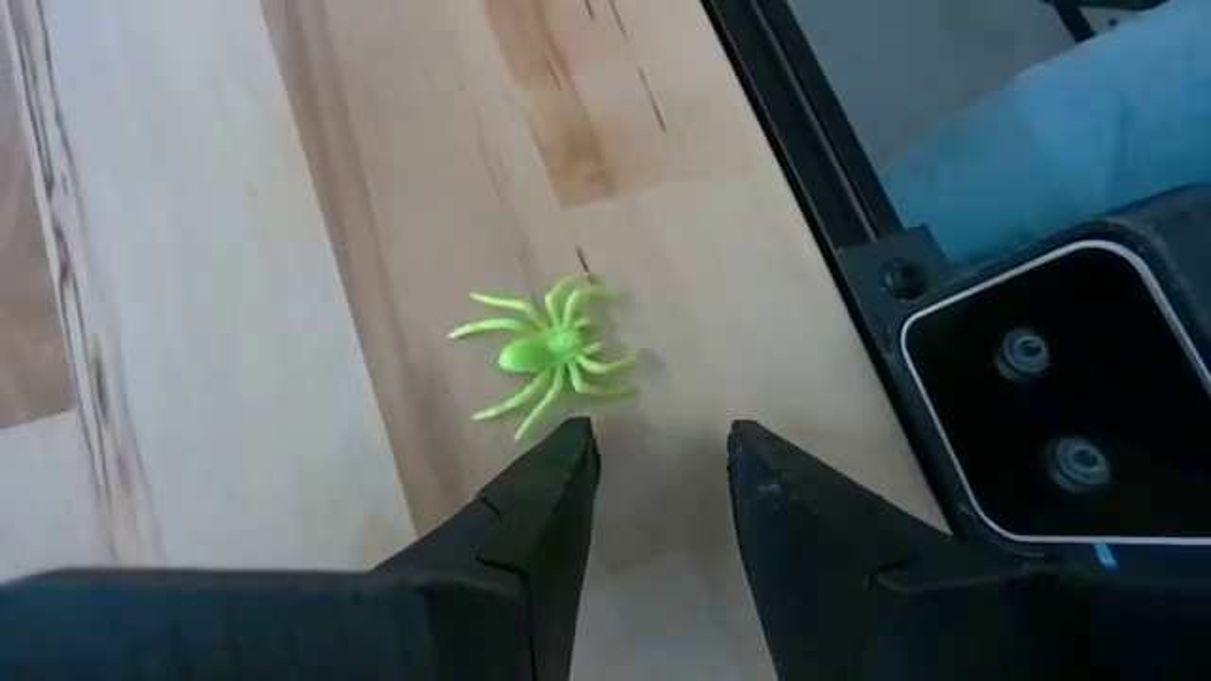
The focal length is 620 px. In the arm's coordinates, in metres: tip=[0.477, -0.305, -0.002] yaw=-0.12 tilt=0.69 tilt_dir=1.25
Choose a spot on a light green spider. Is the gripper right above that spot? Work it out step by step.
Light green spider: at (553, 350)
Going straight down, the gripper lands at: (659, 456)
Offset right in the picture ≈ -0.020 m
Offset up in the picture ≈ 0.019 m
Picture right, in the arm's axes = (cos(yaw), sin(yaw)) = (cos(-0.12), sin(-0.12)) = (0.993, -0.120)
Picture up, in the arm's axes = (-sin(yaw), cos(yaw)) = (0.120, 0.993)
Move = offset right × picture right + offset up × picture up = -0.020 × (0.993, -0.120) + 0.019 × (0.120, 0.993) = (-0.018, 0.021) m
Goal = tip + move = (0.477, -0.305) + (-0.018, 0.021) = (0.459, -0.284) m
Distance to move = √((-0.018)² + 0.021²) = 0.028 m
Lined up (within 0.02 m)? 0.028 ≥ 0.02, so no
